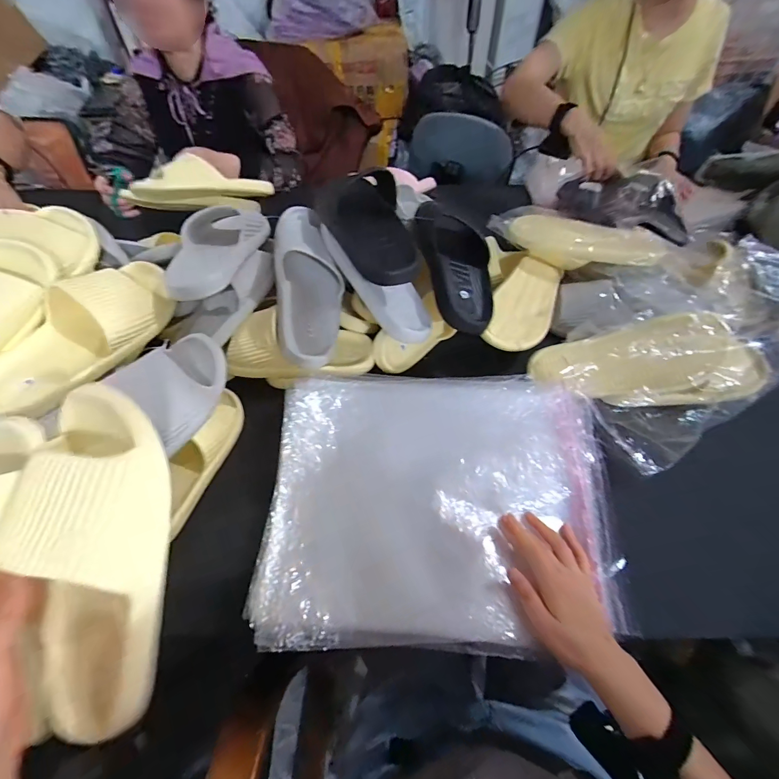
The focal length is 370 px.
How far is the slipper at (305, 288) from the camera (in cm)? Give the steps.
Edge pixels: (304, 207), (312, 370)
Real size parallel to the image plane ≈ 25.0 cm
Size in the image = √((312 - 304)² + (370 - 207)²) = 163 px
Distance from the camera = focal length · real size / size in the image = 370 · 25.0 / 163 = 56.7 cm
